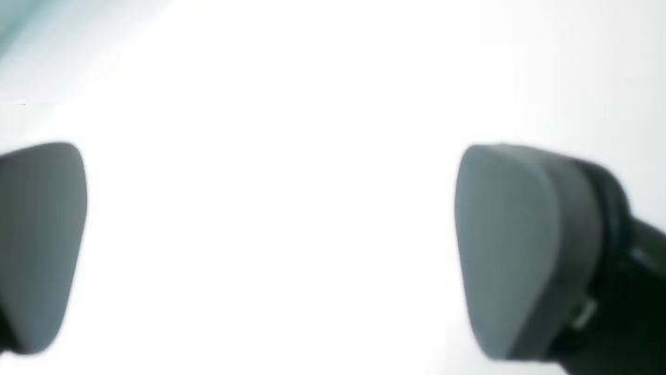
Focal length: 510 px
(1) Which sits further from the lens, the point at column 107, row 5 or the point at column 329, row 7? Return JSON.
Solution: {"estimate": "point at column 107, row 5"}
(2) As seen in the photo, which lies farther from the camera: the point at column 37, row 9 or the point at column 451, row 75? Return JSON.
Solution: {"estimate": "point at column 37, row 9"}
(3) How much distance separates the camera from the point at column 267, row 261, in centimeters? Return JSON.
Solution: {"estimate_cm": 31.0}
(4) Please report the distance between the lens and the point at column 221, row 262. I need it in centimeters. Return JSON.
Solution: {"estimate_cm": 32.3}
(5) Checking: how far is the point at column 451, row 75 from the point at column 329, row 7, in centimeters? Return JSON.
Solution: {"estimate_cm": 10.5}
